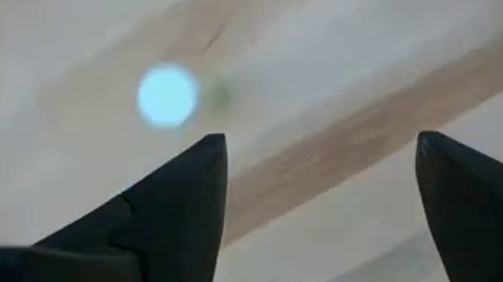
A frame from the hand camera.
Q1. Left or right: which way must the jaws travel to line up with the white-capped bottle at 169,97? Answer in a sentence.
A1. To grasp the white-capped bottle at 169,97, the jaws have to slide left.

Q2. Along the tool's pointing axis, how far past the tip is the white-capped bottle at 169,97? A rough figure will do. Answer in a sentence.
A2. Looking down the gripper's axis, the fingertips are behind the white-capped bottle at 169,97 by 9 centimeters.

